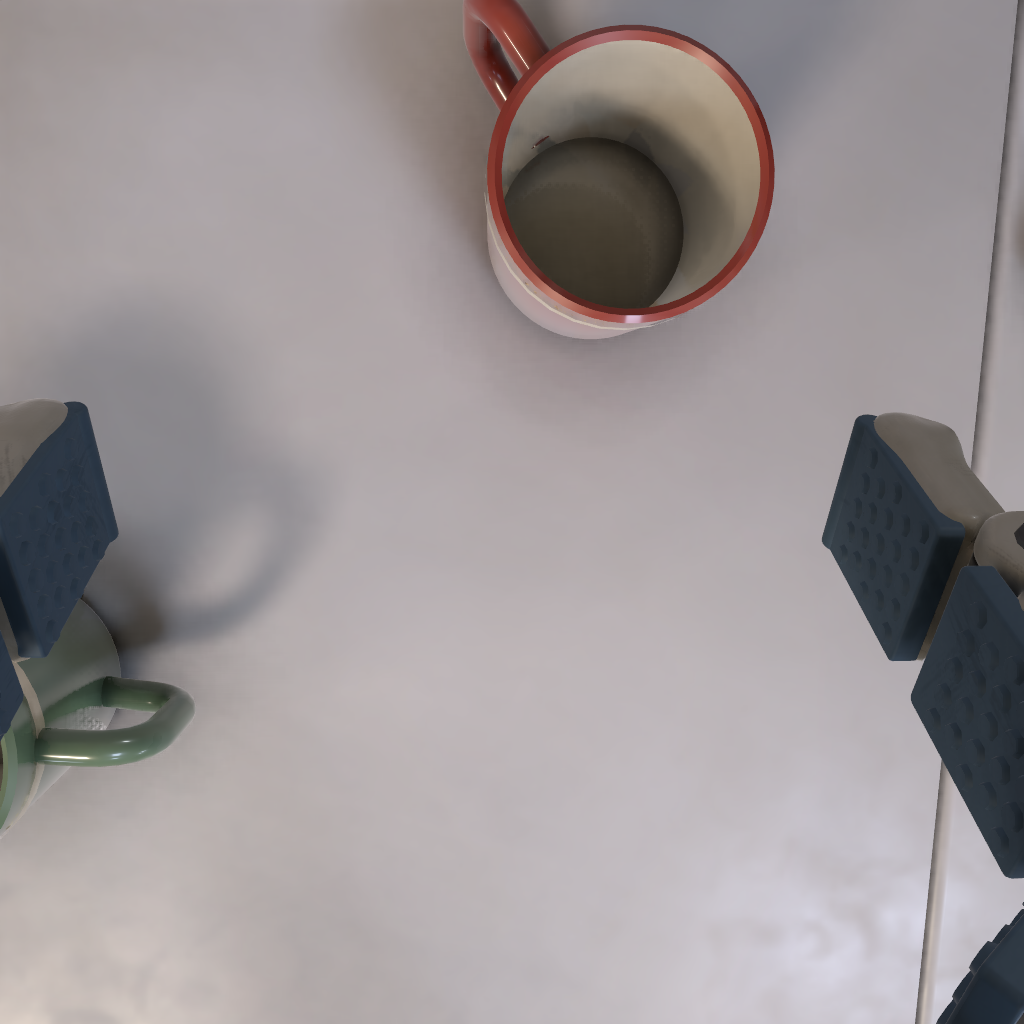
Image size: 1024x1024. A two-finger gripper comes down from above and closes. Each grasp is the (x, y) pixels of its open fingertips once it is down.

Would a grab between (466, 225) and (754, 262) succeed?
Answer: Yes

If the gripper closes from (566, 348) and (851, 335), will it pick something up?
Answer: No

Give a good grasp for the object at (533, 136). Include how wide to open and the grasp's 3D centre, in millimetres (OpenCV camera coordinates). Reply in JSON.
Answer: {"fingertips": [[467, 238], [707, 268]], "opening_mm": 90, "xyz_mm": [28, -96, 354]}

